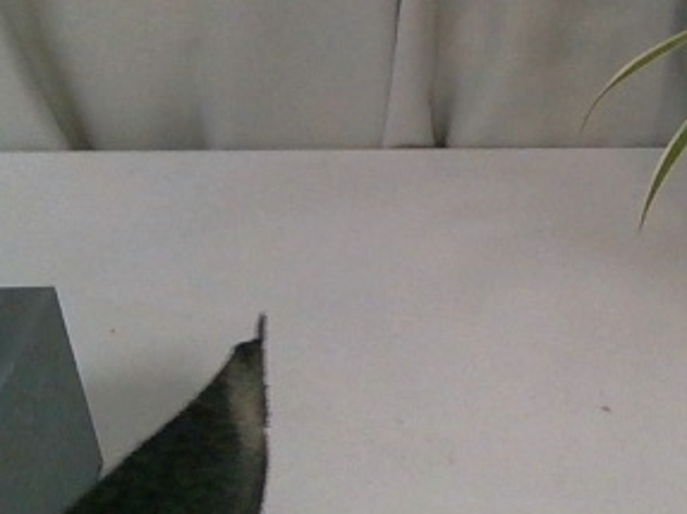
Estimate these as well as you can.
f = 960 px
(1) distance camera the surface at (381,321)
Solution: Somewhere near 42.9 cm.
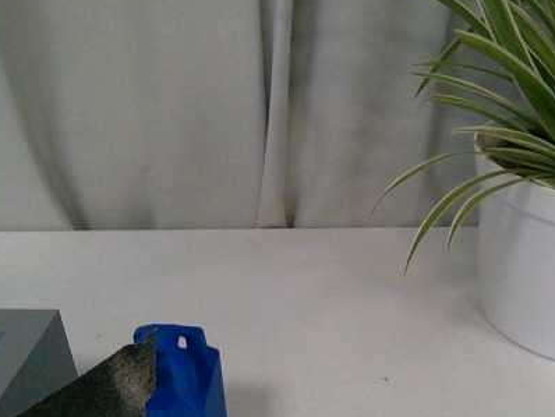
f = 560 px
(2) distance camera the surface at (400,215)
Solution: Somewhere near 56.3 cm.
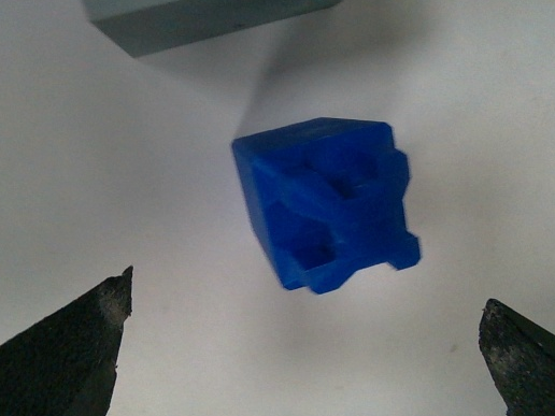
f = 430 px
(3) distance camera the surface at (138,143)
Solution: Somewhere near 17.2 cm.
